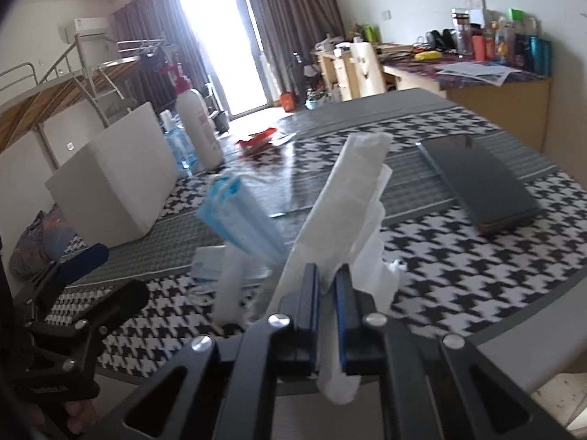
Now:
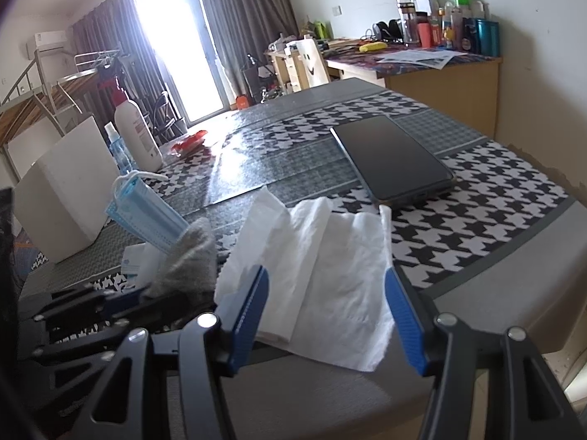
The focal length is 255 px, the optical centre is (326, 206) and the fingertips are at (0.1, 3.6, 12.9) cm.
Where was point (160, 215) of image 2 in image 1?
[261, 223]
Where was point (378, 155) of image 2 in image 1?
[473, 177]
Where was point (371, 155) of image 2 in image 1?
[466, 176]
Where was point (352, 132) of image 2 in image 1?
[443, 149]
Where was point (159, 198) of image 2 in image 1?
[257, 203]
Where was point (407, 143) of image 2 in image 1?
[497, 167]
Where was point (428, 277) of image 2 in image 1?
[524, 298]
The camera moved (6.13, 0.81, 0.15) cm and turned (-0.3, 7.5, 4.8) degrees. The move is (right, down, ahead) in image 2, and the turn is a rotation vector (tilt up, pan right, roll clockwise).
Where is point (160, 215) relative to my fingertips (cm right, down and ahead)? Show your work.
In image 1: (261, 223)
Lens distortion: too large to triangulate
Estimated depth ≈ 17.0 cm
Right of the camera ≈ -13.1 cm
Down from the camera ≈ 0.8 cm
Offset = (right, down, depth) - fingertips = (-13.1, 0.8, 17.0) - (0.1, 3.6, 12.9) = (-13.2, -2.8, 4.1) cm
Would the fingertips close on that exact spot? no
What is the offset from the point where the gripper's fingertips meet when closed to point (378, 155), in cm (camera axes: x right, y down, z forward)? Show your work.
In image 1: (473, 177)
Lens distortion: too large to triangulate
Estimated depth ≈ 23.5 cm
Right of the camera ≈ 5.0 cm
Down from the camera ≈ -4.8 cm
Offset = (right, down, depth) - fingertips = (5.0, -4.8, 23.5) - (0.1, 3.6, 12.9) = (4.9, -8.4, 10.6) cm
Would the fingertips close on that exact spot? no
